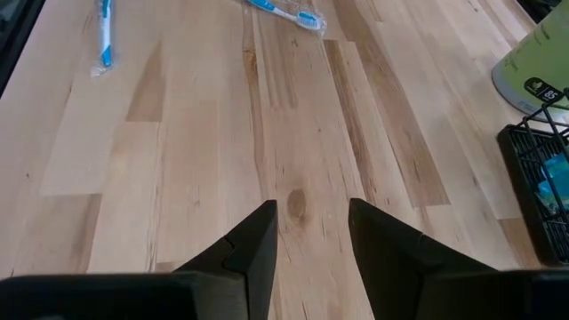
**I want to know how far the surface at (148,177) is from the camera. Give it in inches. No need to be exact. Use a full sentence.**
The surface at (148,177) lies at roughly 9 in from the camera.

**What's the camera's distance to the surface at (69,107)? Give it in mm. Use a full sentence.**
Measured from the camera, the surface at (69,107) is 255 mm away.

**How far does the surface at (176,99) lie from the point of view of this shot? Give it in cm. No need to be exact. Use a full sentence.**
Relative to the camera, the surface at (176,99) sits at a depth of 28 cm.

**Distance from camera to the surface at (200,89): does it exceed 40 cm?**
No

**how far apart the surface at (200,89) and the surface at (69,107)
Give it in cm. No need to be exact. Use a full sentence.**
Between the surface at (200,89) and the surface at (69,107), the distance is 12 cm.

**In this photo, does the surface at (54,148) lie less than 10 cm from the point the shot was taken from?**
No

